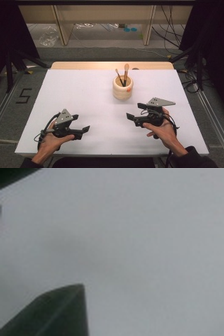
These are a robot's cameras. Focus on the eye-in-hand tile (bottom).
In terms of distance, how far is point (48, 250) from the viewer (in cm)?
38.5

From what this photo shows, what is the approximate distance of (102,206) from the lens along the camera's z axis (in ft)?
1.37

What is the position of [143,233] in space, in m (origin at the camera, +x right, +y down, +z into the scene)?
(0.031, -0.017, 0.353)

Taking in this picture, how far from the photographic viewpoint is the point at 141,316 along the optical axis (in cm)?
27.2

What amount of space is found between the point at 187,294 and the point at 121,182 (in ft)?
0.71

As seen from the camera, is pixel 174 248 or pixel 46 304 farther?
pixel 174 248

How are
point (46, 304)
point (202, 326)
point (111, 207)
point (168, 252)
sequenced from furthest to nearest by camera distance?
point (111, 207) → point (168, 252) → point (202, 326) → point (46, 304)

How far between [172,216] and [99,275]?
0.09 m

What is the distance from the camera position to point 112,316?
0.28 metres

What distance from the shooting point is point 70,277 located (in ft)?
1.11

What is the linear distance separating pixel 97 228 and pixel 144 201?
0.192 ft

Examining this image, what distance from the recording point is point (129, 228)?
0.37 m

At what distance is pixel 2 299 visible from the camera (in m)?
0.35

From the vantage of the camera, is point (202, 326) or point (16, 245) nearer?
point (202, 326)

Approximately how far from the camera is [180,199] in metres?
0.38

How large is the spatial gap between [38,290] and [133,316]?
0.333 feet

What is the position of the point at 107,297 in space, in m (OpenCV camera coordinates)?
(-0.002, 0.037, 0.300)

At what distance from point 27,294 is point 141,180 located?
186 mm

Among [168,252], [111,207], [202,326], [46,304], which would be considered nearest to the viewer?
[46,304]

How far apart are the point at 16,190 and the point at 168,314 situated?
0.33 metres

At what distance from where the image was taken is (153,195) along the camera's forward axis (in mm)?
400

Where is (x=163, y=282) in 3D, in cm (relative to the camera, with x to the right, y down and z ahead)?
(4.1, 2.4, 29.1)
